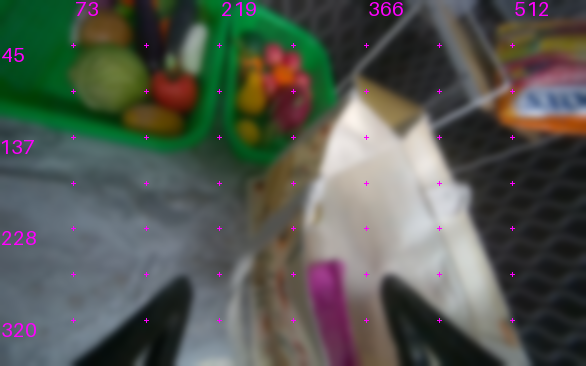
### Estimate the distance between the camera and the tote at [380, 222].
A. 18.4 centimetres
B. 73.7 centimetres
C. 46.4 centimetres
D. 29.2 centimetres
D. 29.2 centimetres

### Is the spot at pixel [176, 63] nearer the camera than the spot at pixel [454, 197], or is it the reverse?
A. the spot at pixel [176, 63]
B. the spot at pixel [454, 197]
B. the spot at pixel [454, 197]

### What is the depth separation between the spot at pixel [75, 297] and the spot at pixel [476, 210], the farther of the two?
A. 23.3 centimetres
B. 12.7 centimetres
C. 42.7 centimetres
C. 42.7 centimetres

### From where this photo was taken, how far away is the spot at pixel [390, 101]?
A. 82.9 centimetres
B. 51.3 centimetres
B. 51.3 centimetres

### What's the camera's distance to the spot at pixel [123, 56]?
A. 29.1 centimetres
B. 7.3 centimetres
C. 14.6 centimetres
A. 29.1 centimetres

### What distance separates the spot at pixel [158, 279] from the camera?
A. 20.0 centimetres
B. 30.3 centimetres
B. 30.3 centimetres

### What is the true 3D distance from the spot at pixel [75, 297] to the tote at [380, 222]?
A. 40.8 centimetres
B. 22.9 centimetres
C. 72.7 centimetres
A. 40.8 centimetres

